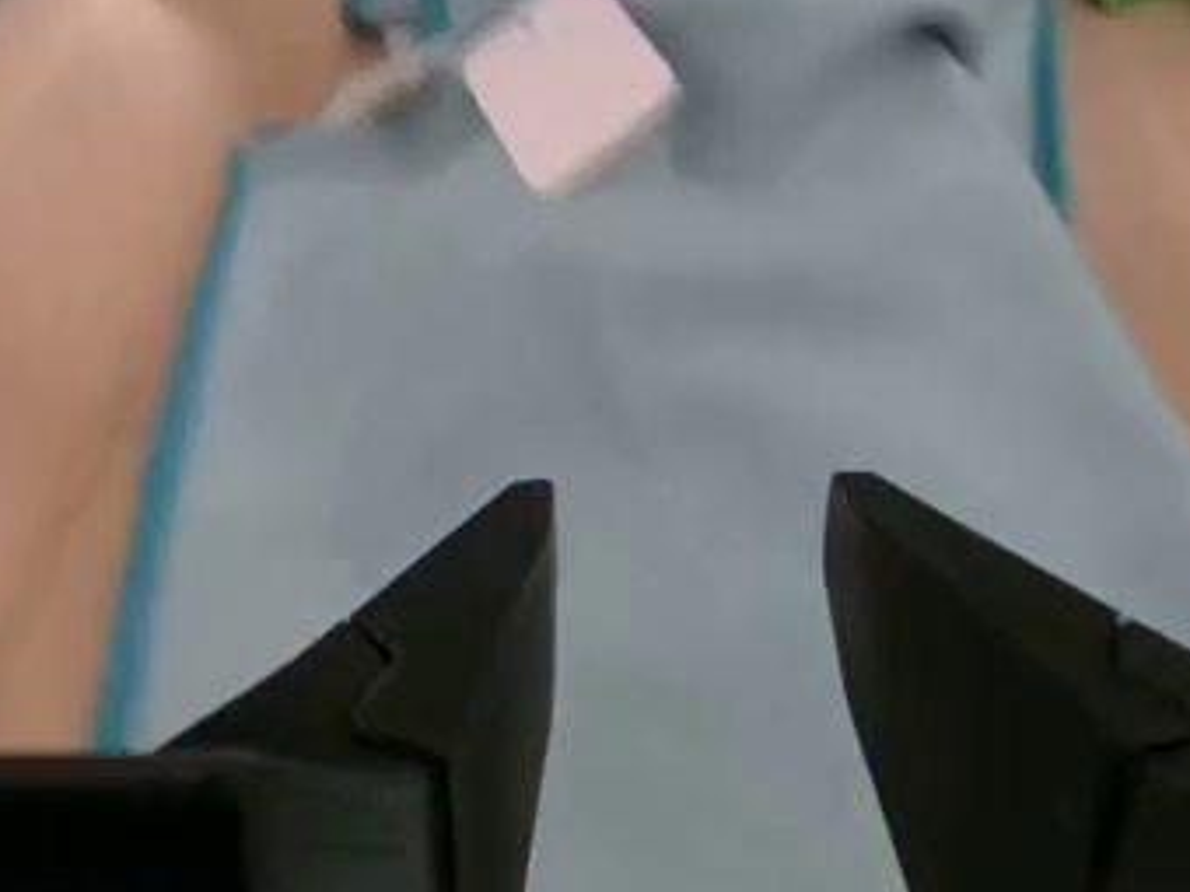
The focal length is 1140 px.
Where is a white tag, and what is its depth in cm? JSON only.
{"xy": [568, 78], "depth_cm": 23.2}
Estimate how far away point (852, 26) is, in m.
0.235
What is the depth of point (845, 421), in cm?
20.9
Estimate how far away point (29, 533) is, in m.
0.220
